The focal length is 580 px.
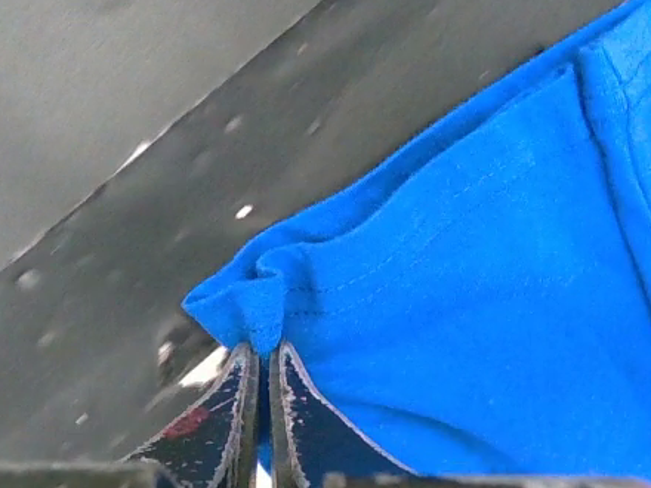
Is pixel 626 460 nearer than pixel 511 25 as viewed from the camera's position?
No

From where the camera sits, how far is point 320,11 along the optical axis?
0.463 feet

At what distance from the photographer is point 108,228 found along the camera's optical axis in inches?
5.25

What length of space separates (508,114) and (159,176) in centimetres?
9.0

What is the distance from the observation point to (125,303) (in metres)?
0.137

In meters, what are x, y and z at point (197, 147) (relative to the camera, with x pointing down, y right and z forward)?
(-0.023, -0.030, 0.137)

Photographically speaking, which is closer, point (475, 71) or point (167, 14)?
point (167, 14)

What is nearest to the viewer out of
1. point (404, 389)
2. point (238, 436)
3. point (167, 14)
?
point (238, 436)

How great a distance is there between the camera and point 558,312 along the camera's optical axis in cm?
17.0

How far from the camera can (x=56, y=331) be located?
133mm

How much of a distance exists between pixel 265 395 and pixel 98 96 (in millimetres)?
76

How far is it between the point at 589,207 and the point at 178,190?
114 millimetres

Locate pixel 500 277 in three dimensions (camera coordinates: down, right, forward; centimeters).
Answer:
(0.9, 4.7, 16.2)

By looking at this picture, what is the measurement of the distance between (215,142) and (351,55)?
0.040m

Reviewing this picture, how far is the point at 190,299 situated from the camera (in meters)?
0.140

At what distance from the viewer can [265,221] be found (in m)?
0.145

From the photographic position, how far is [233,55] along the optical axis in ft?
0.448

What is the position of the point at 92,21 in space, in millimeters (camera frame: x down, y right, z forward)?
(-49, -51, 126)

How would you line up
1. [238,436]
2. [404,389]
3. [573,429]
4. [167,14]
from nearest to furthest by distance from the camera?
[238,436] → [167,14] → [404,389] → [573,429]

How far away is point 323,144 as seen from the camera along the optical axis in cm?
14.6

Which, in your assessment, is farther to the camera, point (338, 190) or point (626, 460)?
point (626, 460)

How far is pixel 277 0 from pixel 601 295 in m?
0.122

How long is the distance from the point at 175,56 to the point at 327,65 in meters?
0.036
